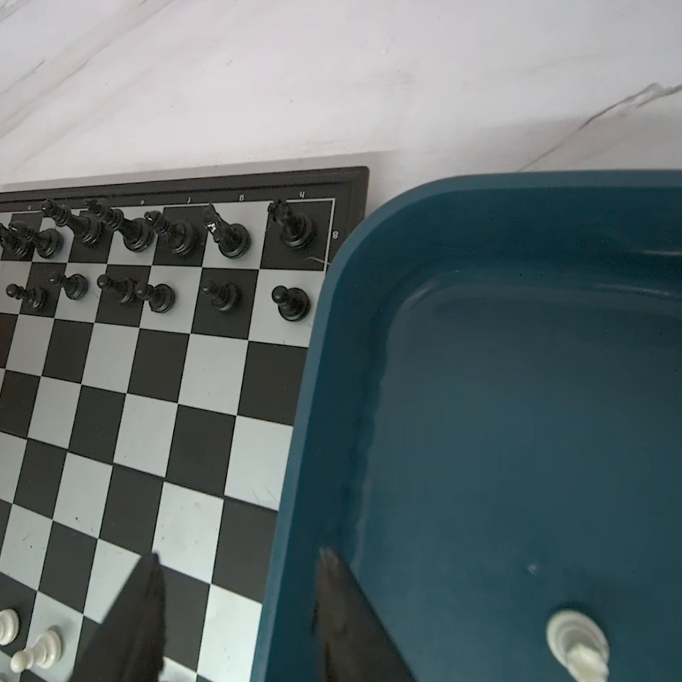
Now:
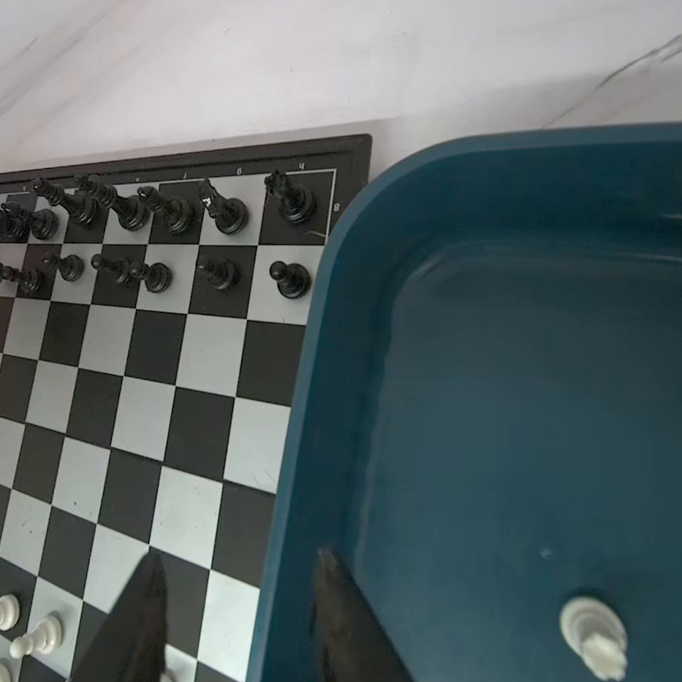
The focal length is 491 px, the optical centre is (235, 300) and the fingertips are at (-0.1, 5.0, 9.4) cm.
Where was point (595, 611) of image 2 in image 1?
[579, 623]
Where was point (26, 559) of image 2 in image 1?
[26, 574]
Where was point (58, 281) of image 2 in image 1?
[63, 299]
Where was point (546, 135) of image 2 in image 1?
[530, 177]
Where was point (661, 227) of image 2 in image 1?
[639, 261]
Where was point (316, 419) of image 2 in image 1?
[317, 439]
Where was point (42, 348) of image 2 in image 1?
[44, 364]
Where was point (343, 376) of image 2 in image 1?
[342, 397]
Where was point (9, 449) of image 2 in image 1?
[11, 464]
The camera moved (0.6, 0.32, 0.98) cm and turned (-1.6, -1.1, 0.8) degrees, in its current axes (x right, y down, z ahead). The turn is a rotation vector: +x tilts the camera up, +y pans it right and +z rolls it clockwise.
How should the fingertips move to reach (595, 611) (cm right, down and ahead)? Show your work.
In image 1: (579, 623)
Lens distortion: small
Corrected for the turn = (579, 623) rotated by (1.6, 1.1, -0.8) degrees = (591, 603)
Parallax in y = 603 - 611 = -8 px, too small to triangulate
Depth by eye ≈ 16.5 cm
Right of the camera ≈ 12.2 cm
Down from the camera ≈ 9.8 cm
Offset = (right, down, depth) - fingertips = (12.2, 9.8, 16.5) - (-0.1, 5.0, 9.4) = (12.3, 4.8, 7.1) cm
Would the fingertips close on that exact spot? no
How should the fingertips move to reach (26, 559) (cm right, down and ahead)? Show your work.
In image 1: (26, 574)
Lens distortion: small
Corrected for the turn = (26, 574) rotated by (1.6, 1.1, -0.8) degrees = (44, 557)
Parallax in x = 44 - 26 = 18 px
Pixels from centre = 44 - 235 = -191 px
Depth = (focal length × move right - pixels from centre × move ahead) / parallax = (491 × 0.6 - (-191) × 0.98) / 18 = (294.6 - (-187.18)) / 18 = 481.78 / 18 = 26.8 cm
Right of the camera ≈ -11.4 cm
Down from the camera ≈ 13.3 cm
Offset = (right, down, depth) - fingertips = (-11.4, 13.3, 26.8) - (-0.1, 5.0, 9.4) = (-11.3, 8.3, 17.4) cm
Would the fingertips close on that exact spot? no
